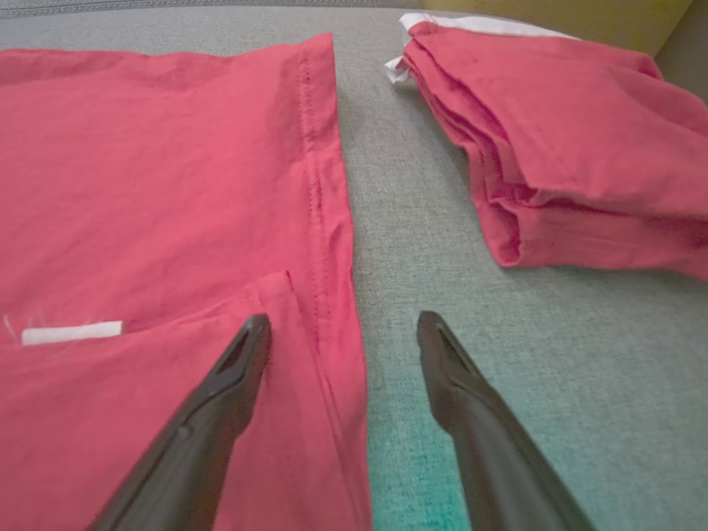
Along the camera's depth axis, how much farther is the spot at pixel x=72, y=85 than the spot at pixel x=167, y=472? Answer in a sentence. -> The extra depth of the spot at pixel x=72, y=85 over the spot at pixel x=167, y=472 is 12.5 cm.
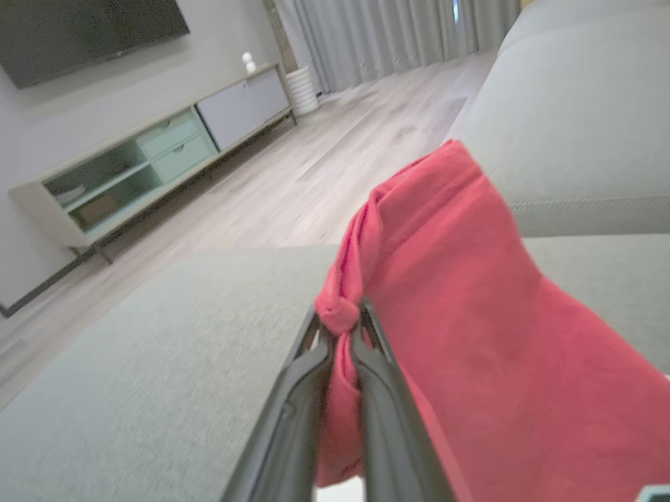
Along the camera's depth axis, how much farther is the spot at pixel x=162, y=328 than the spot at pixel x=200, y=432? Answer in a sentence. -> The extra depth of the spot at pixel x=162, y=328 over the spot at pixel x=200, y=432 is 14.6 cm.
